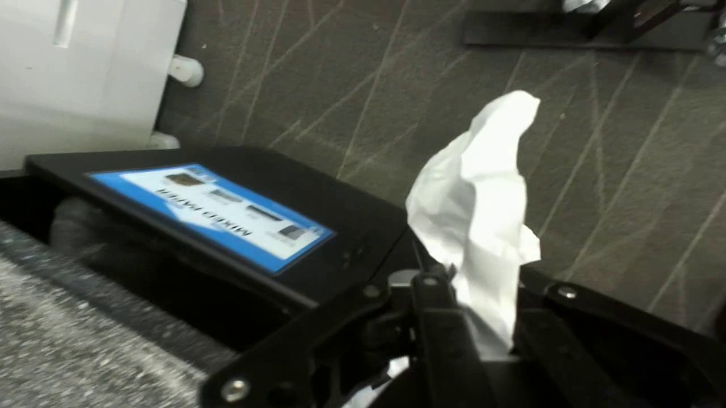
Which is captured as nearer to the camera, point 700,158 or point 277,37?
point 700,158

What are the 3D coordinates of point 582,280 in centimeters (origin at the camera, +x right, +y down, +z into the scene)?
(53.9, 18.3, 103.0)

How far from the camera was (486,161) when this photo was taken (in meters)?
0.128

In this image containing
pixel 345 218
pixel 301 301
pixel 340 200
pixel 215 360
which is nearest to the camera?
pixel 215 360

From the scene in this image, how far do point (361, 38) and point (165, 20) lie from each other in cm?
53.7

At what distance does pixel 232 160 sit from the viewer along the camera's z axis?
0.863 metres

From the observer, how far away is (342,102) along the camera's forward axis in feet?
3.636

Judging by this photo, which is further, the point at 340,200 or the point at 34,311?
the point at 340,200

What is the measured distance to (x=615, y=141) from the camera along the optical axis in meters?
0.964

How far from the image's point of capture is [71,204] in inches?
21.15

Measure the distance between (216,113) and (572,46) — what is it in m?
0.947

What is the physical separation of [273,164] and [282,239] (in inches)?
16.84

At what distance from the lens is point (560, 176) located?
1.006m

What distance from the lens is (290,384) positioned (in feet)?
0.289

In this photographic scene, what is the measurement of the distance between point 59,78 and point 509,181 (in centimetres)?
113.2

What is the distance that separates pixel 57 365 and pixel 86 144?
3.041ft

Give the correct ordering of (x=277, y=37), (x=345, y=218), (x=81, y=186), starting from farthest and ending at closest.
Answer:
1. (x=277, y=37)
2. (x=345, y=218)
3. (x=81, y=186)

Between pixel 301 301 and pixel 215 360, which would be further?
pixel 301 301

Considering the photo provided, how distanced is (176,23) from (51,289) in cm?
106.7

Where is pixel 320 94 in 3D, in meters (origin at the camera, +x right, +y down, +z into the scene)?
(-0.119, -0.301, 1.122)

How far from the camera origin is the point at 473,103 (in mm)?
1023

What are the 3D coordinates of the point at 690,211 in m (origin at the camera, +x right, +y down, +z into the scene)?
(0.743, 0.012, 0.949)

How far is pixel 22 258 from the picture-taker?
31.9 cm
